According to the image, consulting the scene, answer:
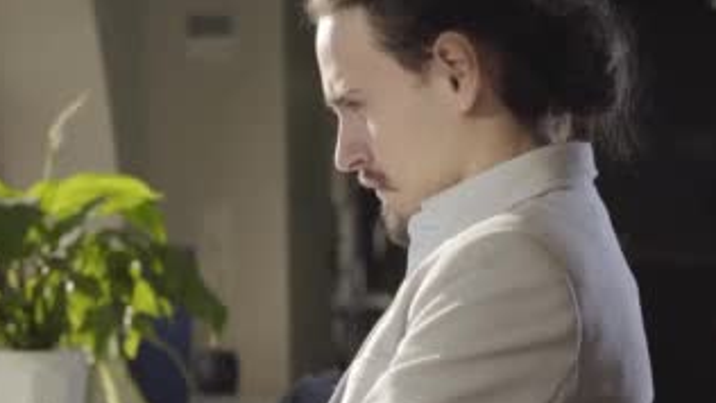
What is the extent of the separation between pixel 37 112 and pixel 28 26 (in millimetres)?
249

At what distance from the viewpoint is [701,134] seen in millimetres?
10567

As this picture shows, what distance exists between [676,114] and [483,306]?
9892mm

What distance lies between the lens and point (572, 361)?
1099mm

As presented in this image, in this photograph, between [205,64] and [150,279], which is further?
[205,64]

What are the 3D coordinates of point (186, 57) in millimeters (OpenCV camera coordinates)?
(-519, -437, 4159)

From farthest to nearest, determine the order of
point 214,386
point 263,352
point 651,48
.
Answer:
point 651,48, point 263,352, point 214,386

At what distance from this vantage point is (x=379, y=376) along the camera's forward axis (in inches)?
47.8

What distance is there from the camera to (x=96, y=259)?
8.73 ft

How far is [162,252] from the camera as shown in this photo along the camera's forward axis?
8.89 ft

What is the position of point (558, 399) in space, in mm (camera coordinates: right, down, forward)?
(161, 160, 1092)

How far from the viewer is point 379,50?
1343 mm

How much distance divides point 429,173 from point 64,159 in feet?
8.83

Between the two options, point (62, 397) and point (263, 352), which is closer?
point (62, 397)

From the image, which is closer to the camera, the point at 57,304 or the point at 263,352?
the point at 57,304

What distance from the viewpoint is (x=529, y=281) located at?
43.7 inches

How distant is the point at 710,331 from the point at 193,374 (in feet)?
21.8

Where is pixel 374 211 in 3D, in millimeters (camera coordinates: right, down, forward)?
(93, 56, 7406)

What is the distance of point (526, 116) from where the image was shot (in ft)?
4.40

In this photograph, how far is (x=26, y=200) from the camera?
2.54 m

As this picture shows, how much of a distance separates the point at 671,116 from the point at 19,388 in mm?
8863

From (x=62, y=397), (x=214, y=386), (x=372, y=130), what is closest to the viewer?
(x=372, y=130)

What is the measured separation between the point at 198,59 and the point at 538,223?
3.10 meters
